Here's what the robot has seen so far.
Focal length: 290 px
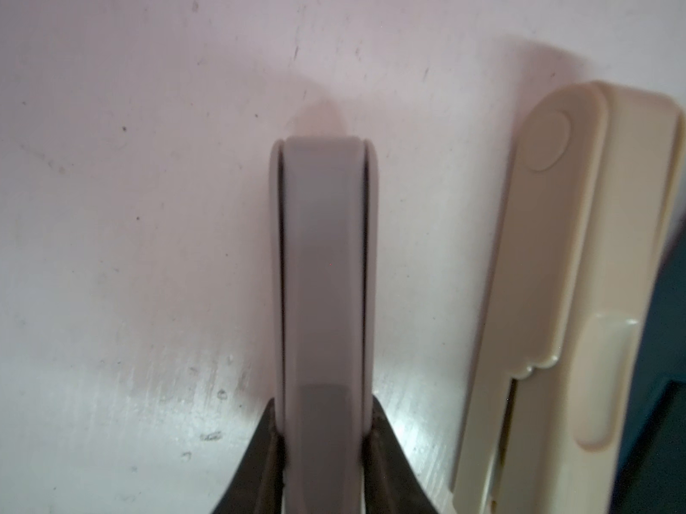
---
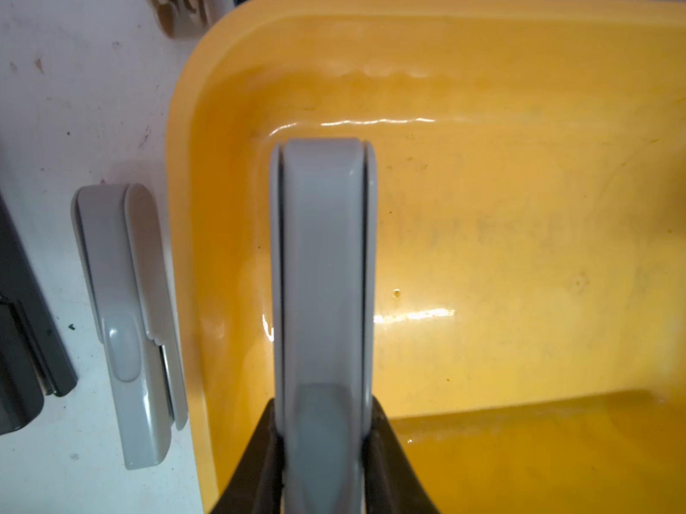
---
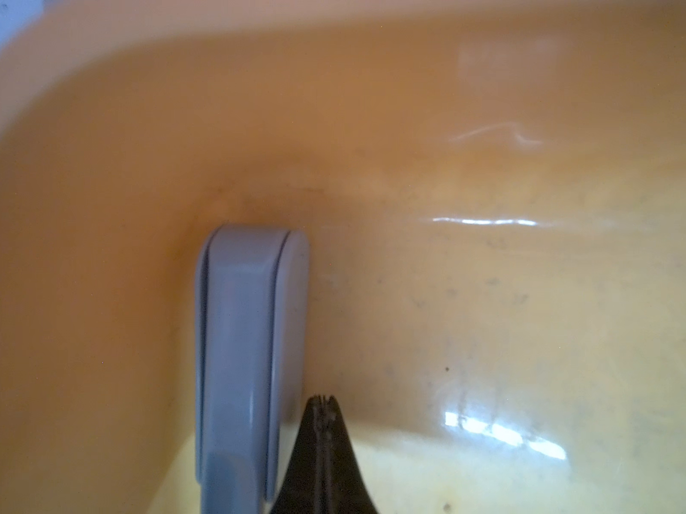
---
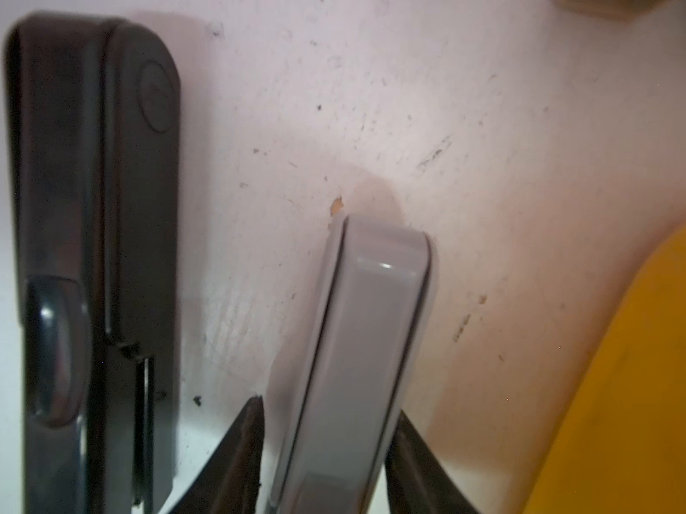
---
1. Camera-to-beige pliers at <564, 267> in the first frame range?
0.084 metres
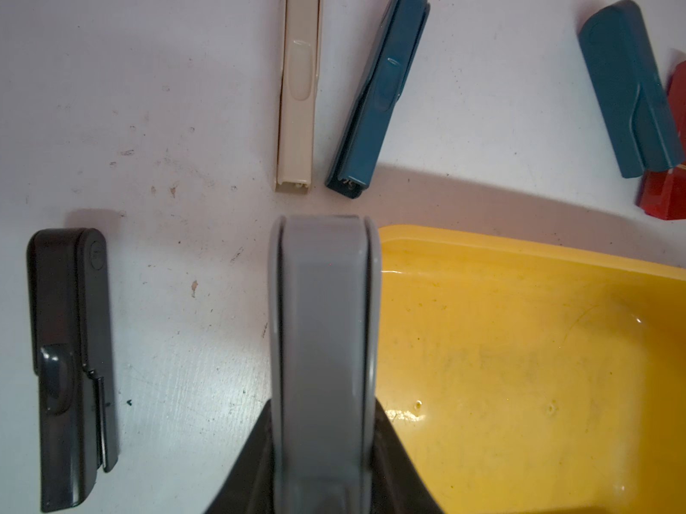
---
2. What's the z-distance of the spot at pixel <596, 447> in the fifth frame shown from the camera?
0.296 metres
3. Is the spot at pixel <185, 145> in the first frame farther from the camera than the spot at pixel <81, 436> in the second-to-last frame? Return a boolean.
true
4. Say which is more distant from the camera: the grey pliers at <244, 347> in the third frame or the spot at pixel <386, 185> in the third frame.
the spot at pixel <386, 185> in the third frame
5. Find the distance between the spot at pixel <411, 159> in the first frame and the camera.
0.100 metres
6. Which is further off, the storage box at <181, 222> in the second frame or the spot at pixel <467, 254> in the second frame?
the spot at pixel <467, 254> in the second frame
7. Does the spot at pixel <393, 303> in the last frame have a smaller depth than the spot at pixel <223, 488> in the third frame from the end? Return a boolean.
false
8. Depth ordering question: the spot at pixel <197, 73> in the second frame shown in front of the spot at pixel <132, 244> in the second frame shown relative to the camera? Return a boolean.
true
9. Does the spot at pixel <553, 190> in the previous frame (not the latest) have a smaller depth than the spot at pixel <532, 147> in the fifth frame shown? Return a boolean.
true
